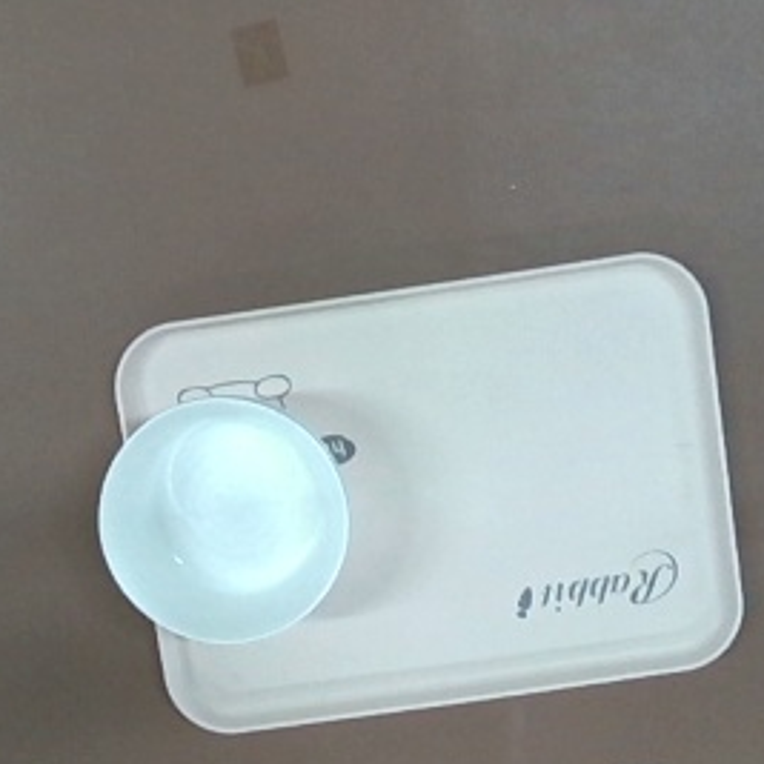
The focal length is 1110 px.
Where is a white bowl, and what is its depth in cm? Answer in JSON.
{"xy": [221, 505], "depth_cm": 56.6}
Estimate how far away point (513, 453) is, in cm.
57.6
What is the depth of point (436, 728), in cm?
59.3
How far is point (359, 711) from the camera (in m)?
0.590
